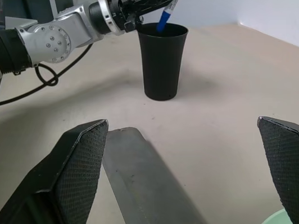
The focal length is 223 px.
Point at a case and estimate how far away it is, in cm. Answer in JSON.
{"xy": [148, 193], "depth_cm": 20.9}
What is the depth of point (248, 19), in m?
0.783
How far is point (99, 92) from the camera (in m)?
0.391
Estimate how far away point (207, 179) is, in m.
0.250
